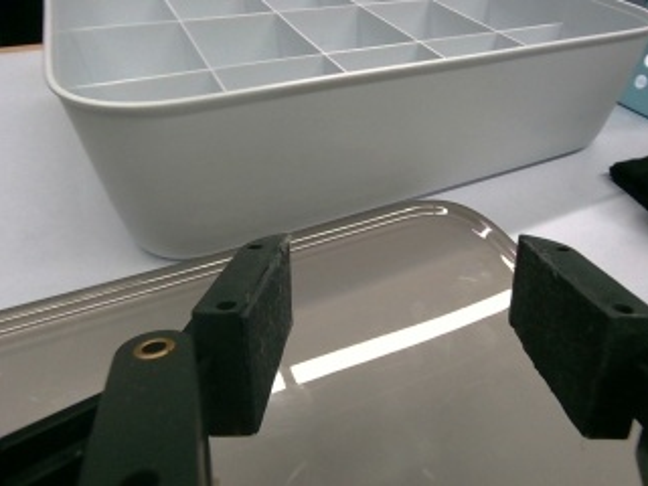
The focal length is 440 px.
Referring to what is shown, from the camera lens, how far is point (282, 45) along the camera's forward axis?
0.297 metres

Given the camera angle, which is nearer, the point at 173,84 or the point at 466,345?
the point at 466,345

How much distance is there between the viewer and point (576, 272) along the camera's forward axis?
8.0cm

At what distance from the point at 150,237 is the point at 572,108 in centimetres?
23.0

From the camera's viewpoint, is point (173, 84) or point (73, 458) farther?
point (173, 84)

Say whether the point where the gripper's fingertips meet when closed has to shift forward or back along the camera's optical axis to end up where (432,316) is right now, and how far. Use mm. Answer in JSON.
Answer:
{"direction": "forward", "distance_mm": 68}

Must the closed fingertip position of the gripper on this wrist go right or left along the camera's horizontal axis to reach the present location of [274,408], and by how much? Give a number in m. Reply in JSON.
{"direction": "left", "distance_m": 0.036}

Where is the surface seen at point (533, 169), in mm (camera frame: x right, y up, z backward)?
(130, 46, -261)

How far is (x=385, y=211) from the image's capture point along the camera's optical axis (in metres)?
0.225

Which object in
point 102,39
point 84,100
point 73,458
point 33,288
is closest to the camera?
point 73,458

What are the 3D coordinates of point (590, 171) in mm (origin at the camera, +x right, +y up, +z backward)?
(167, 45, -261)

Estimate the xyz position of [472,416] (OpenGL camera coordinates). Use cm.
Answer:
(5.2, -6.1, -14.9)

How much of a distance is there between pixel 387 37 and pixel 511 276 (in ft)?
0.595

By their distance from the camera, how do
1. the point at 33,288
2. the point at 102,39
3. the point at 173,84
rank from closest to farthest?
the point at 33,288 → the point at 173,84 → the point at 102,39

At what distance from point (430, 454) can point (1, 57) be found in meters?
0.429

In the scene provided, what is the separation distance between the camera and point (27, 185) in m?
0.247

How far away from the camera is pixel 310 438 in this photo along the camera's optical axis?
0.146 m

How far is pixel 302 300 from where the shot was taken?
0.617ft

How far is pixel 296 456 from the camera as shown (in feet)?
0.465

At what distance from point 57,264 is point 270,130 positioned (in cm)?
11.6

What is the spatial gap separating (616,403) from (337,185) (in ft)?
0.500

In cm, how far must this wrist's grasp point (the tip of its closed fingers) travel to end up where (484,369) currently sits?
7.7

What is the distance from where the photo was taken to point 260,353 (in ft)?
0.260

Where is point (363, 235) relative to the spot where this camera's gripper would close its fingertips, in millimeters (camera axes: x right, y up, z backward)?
(1, 11, -103)

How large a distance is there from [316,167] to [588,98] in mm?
166

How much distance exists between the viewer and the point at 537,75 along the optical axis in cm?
20.7

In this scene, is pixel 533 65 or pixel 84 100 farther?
pixel 533 65
